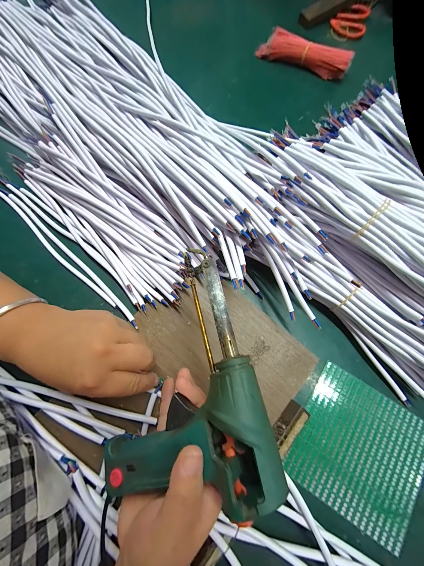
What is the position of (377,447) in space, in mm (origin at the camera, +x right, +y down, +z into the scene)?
(181, 179, 244)

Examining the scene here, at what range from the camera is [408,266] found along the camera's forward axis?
217mm

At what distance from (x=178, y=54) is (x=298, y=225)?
1.416 ft

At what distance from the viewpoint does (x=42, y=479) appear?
167 mm

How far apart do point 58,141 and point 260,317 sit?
1.177ft

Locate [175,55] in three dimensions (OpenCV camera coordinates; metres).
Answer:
(-0.067, -0.418, 0.411)

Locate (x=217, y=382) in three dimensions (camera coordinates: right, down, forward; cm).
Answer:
(0.4, 7.1, 16.1)

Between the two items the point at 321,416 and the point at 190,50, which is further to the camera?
the point at 190,50

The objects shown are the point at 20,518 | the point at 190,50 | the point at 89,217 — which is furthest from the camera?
the point at 190,50

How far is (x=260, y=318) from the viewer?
275 mm

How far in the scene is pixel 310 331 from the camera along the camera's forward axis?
284 mm

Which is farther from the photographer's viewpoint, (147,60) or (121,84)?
(147,60)

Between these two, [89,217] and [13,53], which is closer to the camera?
[89,217]

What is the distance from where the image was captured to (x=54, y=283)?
290mm

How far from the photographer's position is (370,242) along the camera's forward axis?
0.230 metres

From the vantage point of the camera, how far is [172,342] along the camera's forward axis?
26.6cm

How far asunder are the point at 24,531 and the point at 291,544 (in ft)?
0.722

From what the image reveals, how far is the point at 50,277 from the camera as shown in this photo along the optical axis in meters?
0.292

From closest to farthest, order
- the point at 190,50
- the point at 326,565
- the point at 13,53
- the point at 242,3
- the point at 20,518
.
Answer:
the point at 20,518
the point at 326,565
the point at 13,53
the point at 190,50
the point at 242,3

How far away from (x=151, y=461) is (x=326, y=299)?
23.8 cm

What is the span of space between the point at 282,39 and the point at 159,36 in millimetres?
226

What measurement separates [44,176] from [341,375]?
472mm

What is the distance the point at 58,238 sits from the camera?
0.306 m
